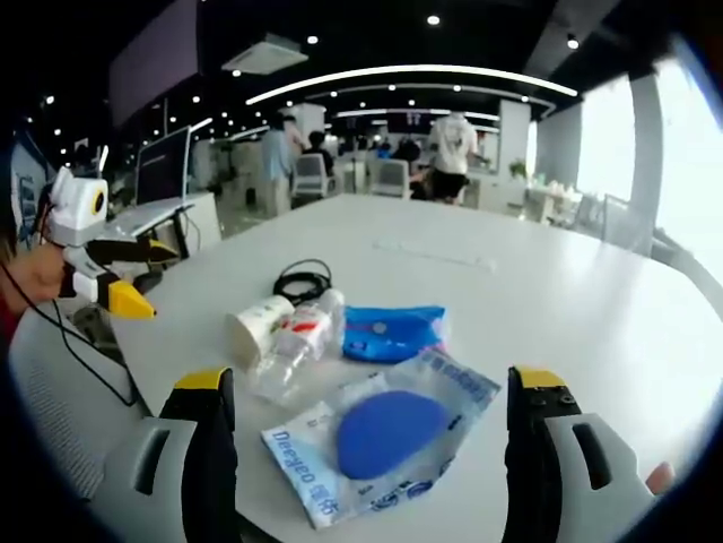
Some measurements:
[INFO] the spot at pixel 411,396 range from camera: 8.4 inches
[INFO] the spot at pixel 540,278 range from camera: 17.6 inches
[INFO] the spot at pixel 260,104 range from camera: 170.8 inches
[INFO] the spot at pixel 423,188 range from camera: 104.4 inches
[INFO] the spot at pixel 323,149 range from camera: 112.7 inches
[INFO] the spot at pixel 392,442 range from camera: 6.7 inches
